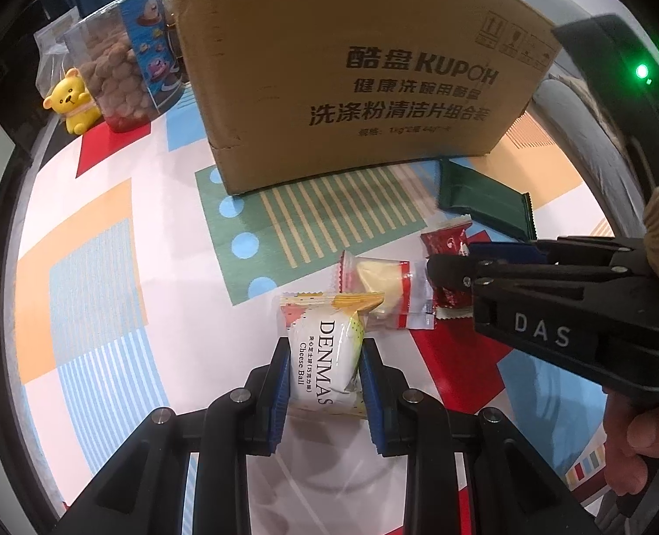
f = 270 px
is the cheese ball packet seen at <325, 365> further away than 5 cm from cam
yes
Give an estimate of the distance between the cheese ball packet seen at <325, 365> and the point at <236, 196>. In cm, please.
~12.6 cm
Give the 3D distance separating the point at <297, 457> and the point at <451, 351>. In cm, please.
~10.8 cm
How far off is the point at <266, 419> from the point at <464, 123>? In cm, please.
~20.8 cm
the depth at the point at <451, 351>? In cm, please.
~14.6 cm
Is the point at <376, 254> less than 30 cm out from the lens?
yes
What's the distance from my viewpoint to the point at <229, 229>? In cm, please.
~16.0 cm
depth from camera for the point at <464, 123>
In cm, please.
~15.6 cm
